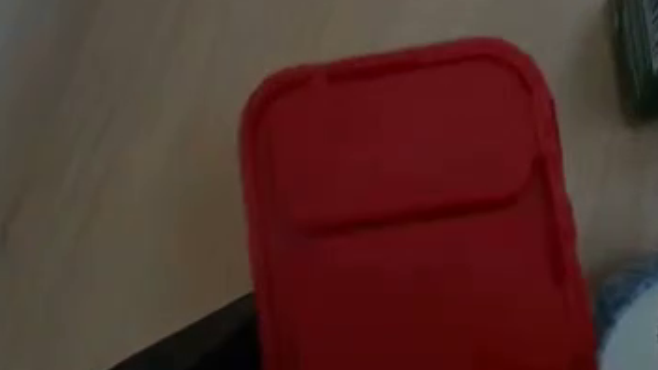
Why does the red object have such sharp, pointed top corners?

Its top corners are actually rounded

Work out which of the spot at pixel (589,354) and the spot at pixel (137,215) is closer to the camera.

the spot at pixel (589,354)

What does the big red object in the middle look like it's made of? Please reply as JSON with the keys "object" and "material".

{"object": "big red object", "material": "plastic"}

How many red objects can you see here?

Just one

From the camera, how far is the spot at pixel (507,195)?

8.0 cm

